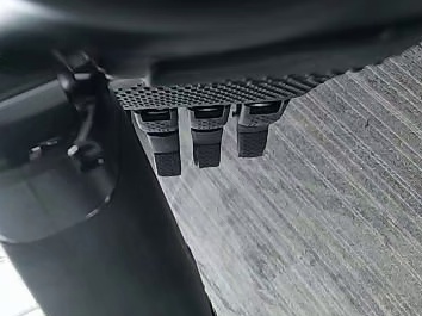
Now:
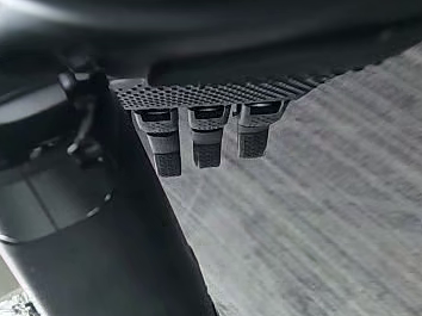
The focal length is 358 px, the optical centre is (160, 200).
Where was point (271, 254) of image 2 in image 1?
[240, 222]
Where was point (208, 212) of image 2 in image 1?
[196, 182]
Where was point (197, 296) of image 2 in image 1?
on the gripper
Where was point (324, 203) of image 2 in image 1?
[280, 182]
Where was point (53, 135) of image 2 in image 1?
on the gripper
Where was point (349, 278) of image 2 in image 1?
[294, 245]
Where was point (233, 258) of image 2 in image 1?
[212, 223]
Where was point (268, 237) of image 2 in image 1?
[239, 207]
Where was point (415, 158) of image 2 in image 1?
[344, 151]
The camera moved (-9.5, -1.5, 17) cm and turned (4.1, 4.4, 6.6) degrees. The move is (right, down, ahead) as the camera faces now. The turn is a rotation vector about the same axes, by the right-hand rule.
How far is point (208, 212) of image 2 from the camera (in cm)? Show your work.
In image 1: (196, 182)
Lens distortion: small
Without the rotation = (196, 182) rotated by (-4.1, -4.4, -6.6) degrees = (168, 205)
Parallax in x = 168 - 208 = -40 px
Pixels from centre = 168 - 160 = 8 px
Depth = (focal length * move right - pixels from centre * move ahead) / parallax = (358 * (-9.5) - 8 * 17) / (-40) = (-3401 - 136) / (-40) = -3537 / (-40) = 88.4 cm
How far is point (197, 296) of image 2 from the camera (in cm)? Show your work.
In image 1: it moves with the camera, so can't triangulate
Depth by eye ≈ 6.9 cm
